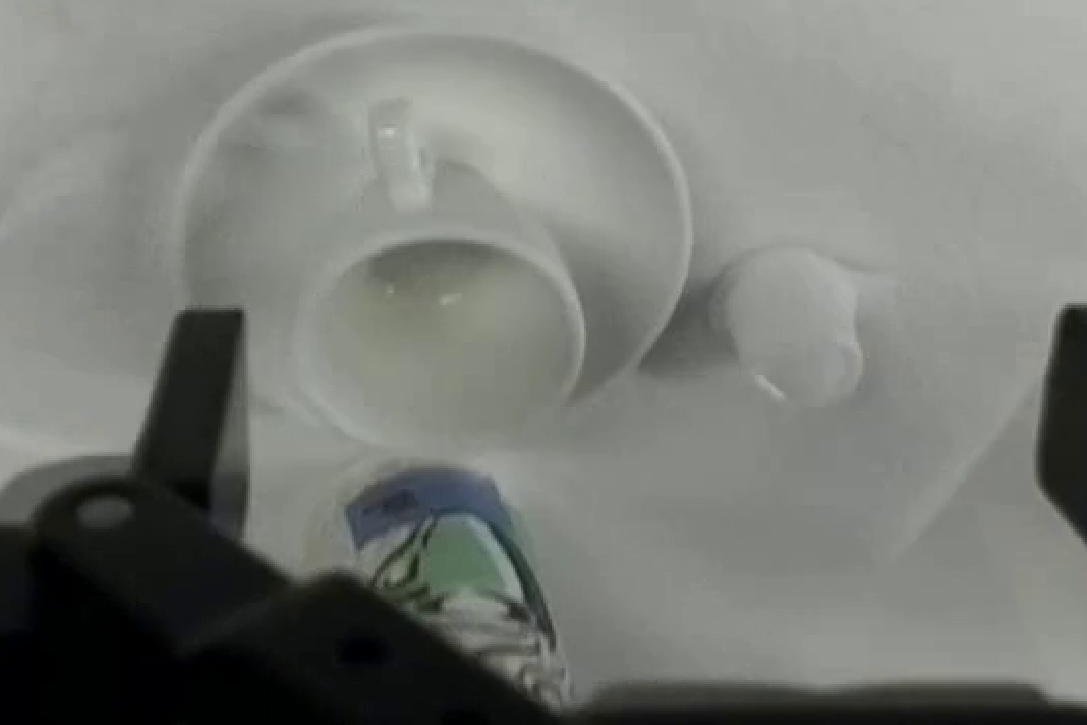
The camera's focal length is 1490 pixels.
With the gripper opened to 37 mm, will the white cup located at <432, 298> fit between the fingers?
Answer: No
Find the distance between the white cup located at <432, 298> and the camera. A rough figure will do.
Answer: 37 cm
